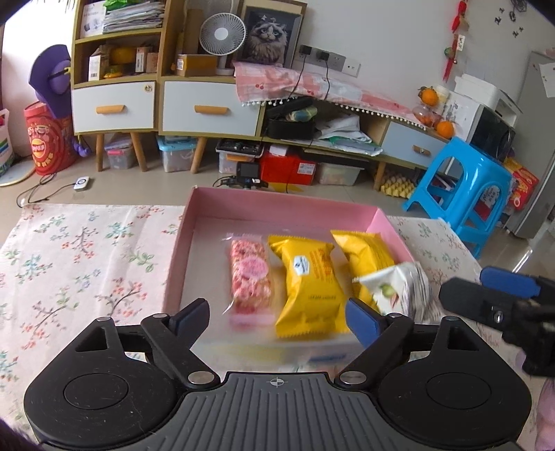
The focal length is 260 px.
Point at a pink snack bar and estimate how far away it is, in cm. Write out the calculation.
Location: (251, 285)
Edge pixels: (231, 276), (268, 275)
Apparent size = sqrt((268 - 231)^2 + (276 - 275)^2) = 37 px
Real size: about 3.3 cm
Depth = focal length * real size / apparent size = 260 * 3.3 / 37 = 23.2 cm
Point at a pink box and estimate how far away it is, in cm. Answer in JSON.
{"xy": [216, 213], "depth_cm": 31.2}
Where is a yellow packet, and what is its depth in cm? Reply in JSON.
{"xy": [315, 293], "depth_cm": 20.8}
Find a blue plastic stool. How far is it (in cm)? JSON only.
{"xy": [482, 172], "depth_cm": 74.8}
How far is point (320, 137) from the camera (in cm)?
97.9
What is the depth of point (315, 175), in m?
1.16
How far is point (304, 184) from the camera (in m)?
1.12
